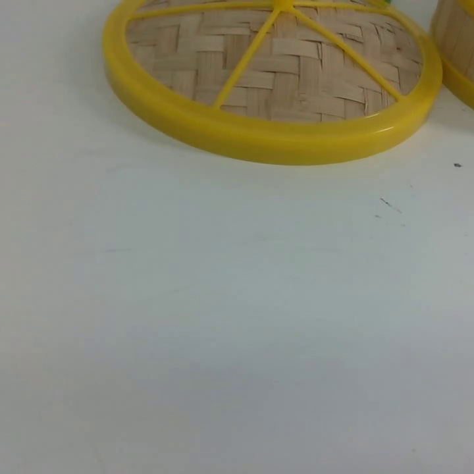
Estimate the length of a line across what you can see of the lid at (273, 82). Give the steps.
Real size: about 20.3 cm
Endpoints: (108, 82), (441, 82)
Apparent size = 441 - 108 = 333 px
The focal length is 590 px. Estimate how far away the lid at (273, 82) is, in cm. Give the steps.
Distance from the camera = focal length * real size / apparent size = 590 * 20.3 / 333 = 36.0 cm
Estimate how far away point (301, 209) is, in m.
0.301
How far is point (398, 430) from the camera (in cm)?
21.9
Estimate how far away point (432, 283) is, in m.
0.275
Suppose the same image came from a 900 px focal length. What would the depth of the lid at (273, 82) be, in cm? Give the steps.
Distance from the camera = focal length * real size / apparent size = 900 * 20.3 / 333 = 54.9 cm
